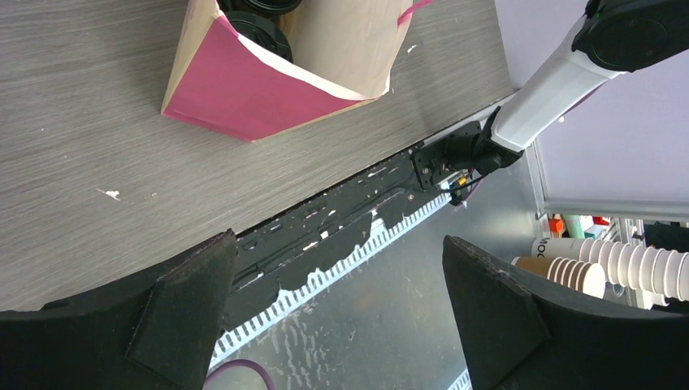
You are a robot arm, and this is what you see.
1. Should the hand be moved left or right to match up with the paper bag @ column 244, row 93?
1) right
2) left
2) left
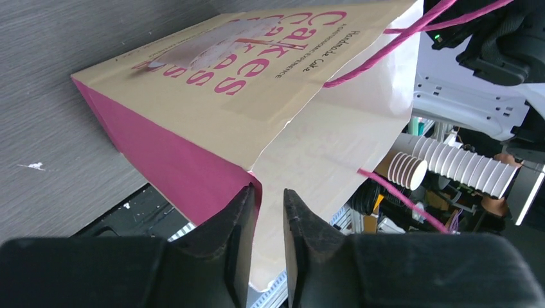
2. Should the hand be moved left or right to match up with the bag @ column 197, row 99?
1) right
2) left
2) left
